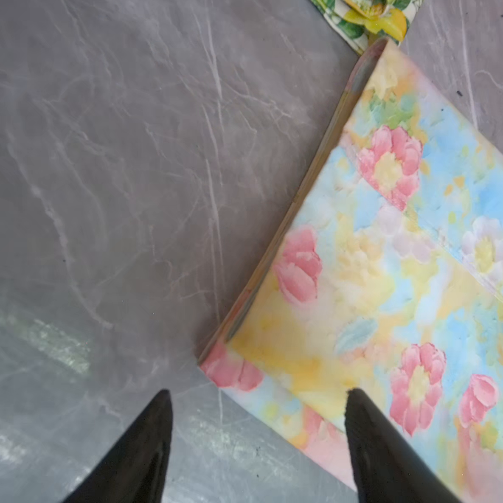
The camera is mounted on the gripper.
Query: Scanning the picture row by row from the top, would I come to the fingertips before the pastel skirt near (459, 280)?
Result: No.
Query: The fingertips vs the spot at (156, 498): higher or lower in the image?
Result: In the image, the fingertips appear higher than the spot at (156, 498).
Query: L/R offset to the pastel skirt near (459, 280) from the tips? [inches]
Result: About 5.2 inches to the right.
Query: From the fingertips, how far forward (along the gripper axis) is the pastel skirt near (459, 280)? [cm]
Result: 9.4 centimetres along the approach axis.
